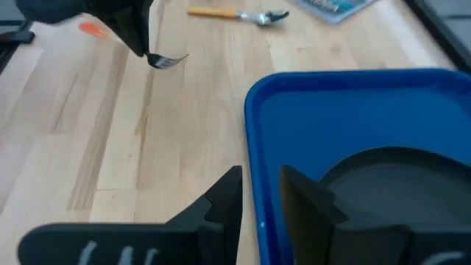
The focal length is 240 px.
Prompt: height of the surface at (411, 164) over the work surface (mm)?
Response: 18 mm

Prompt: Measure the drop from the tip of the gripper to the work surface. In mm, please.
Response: 163 mm

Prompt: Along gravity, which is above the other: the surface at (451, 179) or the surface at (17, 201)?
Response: The surface at (451, 179)

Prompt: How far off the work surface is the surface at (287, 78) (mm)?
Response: 19 mm

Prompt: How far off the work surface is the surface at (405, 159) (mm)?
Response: 21 mm

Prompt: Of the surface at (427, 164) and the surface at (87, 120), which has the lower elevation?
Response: The surface at (87, 120)

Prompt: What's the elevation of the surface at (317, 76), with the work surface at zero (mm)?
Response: 20 mm

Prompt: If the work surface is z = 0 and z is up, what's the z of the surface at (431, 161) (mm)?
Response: 26 mm

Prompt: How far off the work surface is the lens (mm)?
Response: 265 mm

